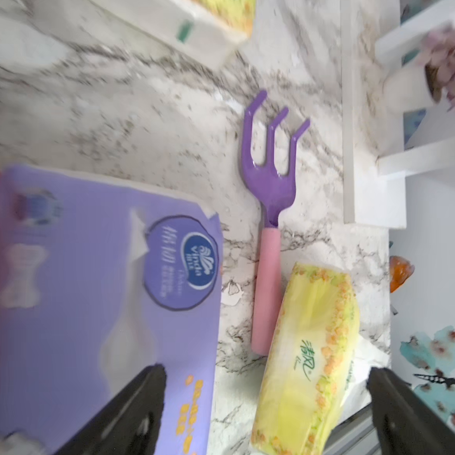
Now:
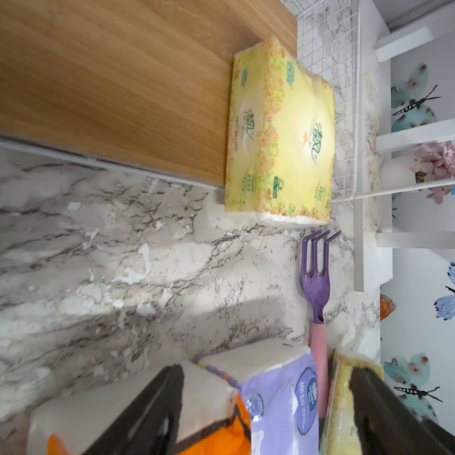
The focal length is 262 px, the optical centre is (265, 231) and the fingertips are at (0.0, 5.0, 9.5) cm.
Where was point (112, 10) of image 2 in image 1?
out of view
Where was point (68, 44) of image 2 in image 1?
out of view
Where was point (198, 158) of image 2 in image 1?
out of view
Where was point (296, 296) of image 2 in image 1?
[236, 186]
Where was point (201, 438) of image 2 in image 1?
out of view
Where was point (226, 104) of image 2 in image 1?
out of view
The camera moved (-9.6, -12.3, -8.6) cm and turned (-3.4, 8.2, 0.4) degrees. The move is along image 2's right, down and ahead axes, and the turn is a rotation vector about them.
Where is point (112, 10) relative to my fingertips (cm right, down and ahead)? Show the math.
Match in image 1: out of view, so can't triangulate
Depth ≈ 15.1 cm
Right of the camera ≈ -8.9 cm
Down from the camera ≈ -12.0 cm
From the fingertips = (right, down, depth) - fingertips = (-8.9, -12.0, 15.1) - (0.0, 5.0, 9.5) = (-8.9, -17.0, 5.6) cm
Would closing now pinch that exact spot? no
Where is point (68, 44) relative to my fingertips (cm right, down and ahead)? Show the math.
Match in image 1: out of view, so can't triangulate
Depth ≈ 13.5 cm
Right of the camera ≈ -10.2 cm
Down from the camera ≈ -9.1 cm
From the fingertips = (right, down, depth) - fingertips = (-10.2, -9.1, 13.5) - (0.0, 5.0, 9.5) = (-10.2, -14.1, 4.0) cm
Would closing now pinch that exact spot? no
